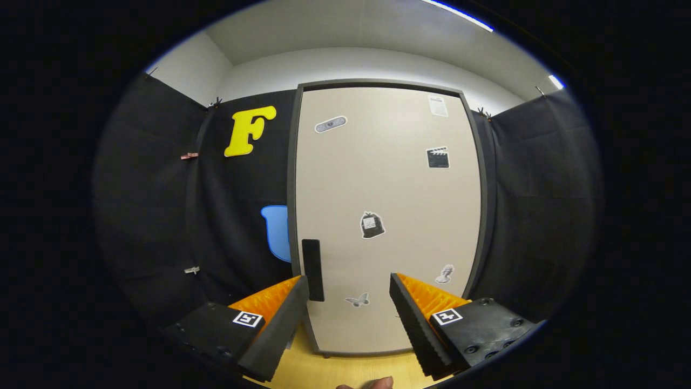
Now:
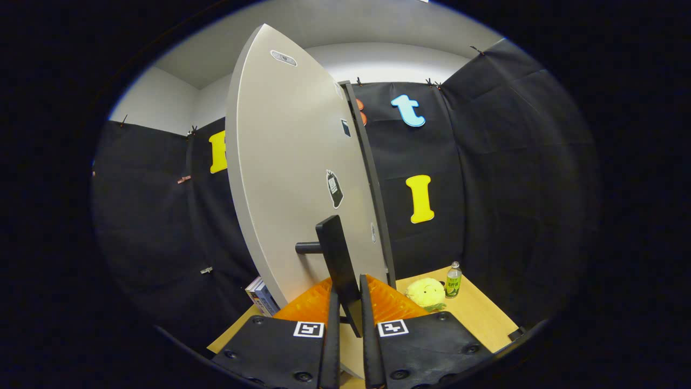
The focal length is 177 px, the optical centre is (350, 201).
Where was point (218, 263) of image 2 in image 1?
[208, 264]
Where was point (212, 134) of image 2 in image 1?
[237, 111]
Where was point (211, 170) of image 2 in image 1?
[226, 153]
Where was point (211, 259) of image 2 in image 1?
[199, 258]
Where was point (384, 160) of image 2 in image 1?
hidden
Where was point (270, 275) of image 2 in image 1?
moved
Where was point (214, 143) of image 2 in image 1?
[237, 122]
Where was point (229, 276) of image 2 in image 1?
[218, 282]
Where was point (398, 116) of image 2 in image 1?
hidden
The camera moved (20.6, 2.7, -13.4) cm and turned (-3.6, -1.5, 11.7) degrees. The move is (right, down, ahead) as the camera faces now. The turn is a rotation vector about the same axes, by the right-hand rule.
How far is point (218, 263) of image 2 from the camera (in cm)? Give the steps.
Match in image 1: (208, 264)
Lens distortion: too large to triangulate
Depth ≈ 85.1 cm
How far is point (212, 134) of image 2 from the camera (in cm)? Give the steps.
Match in image 1: (237, 111)
Lens distortion: too large to triangulate
Depth ≈ 84.3 cm
